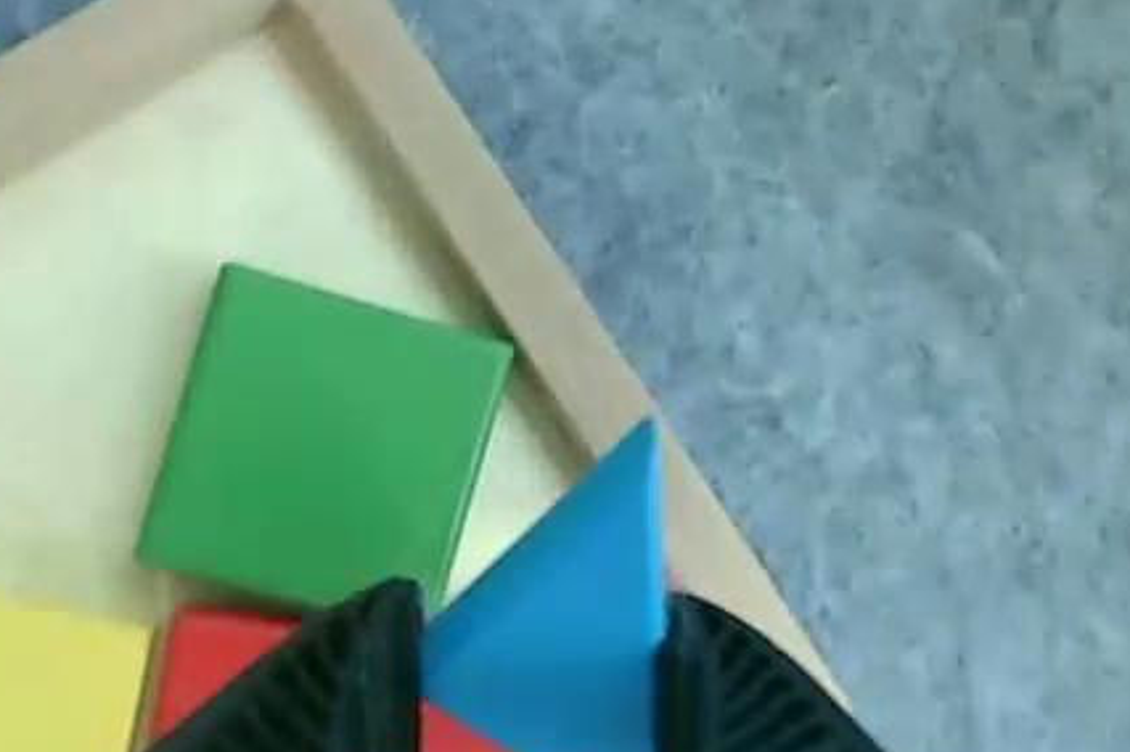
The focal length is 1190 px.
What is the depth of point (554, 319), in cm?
14.5
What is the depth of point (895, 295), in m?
0.163
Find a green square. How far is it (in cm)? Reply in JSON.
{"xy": [332, 440], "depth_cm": 13.8}
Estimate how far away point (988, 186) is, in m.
0.166
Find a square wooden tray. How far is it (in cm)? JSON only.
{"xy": [369, 43], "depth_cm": 14.2}
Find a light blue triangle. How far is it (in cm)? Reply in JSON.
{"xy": [567, 612], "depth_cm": 11.1}
